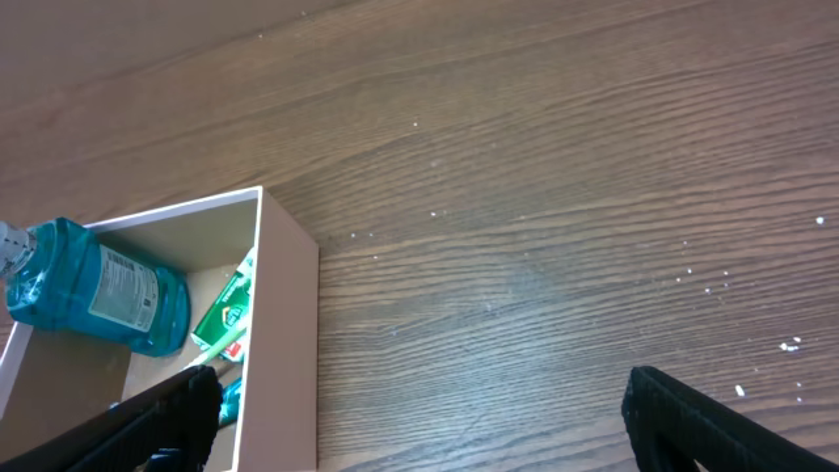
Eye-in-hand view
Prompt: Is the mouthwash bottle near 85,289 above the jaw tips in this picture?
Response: Yes.

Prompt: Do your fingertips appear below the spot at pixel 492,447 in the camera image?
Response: No.

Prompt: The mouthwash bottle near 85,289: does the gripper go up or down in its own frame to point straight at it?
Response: You'd move down.

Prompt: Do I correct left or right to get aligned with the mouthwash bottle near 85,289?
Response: I'd say left.

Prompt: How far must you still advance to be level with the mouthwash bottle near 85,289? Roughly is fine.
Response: The mouthwash bottle near 85,289: 18 cm.

